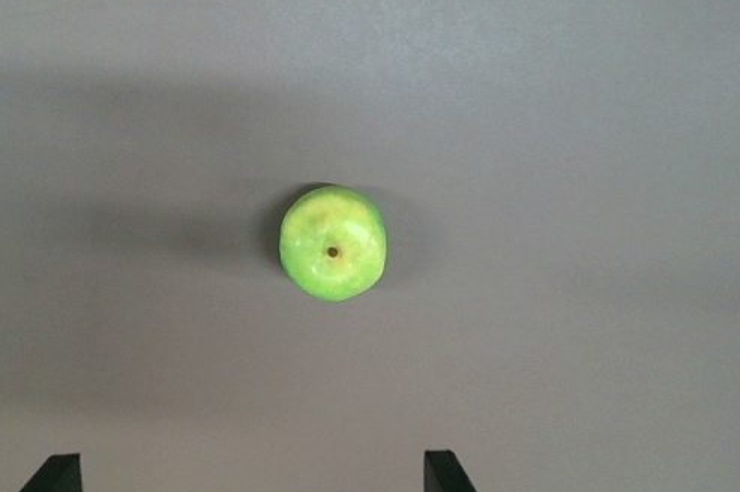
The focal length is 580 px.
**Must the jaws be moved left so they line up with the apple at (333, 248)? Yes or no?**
no

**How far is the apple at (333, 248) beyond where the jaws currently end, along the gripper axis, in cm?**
About 24.3 centimeters, forward only.

